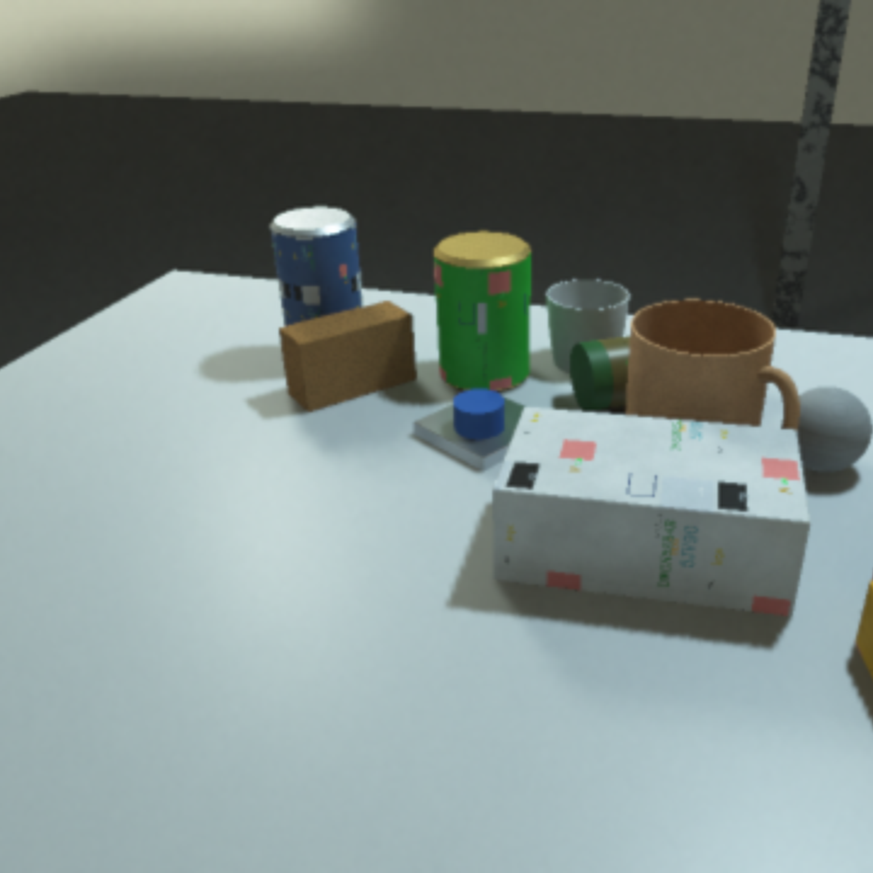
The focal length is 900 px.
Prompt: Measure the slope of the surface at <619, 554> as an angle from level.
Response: 90°

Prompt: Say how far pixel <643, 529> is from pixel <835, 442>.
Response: 7 in

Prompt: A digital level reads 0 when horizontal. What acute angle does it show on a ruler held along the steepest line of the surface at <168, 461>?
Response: 0°

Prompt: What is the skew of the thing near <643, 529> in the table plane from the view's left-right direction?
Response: 15°

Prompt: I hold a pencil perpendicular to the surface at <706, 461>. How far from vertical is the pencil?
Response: 0°

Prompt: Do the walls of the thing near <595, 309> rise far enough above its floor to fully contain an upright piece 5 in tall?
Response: No

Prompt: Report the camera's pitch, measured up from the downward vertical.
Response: 60°

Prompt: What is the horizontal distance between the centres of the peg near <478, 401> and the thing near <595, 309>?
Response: 6 in

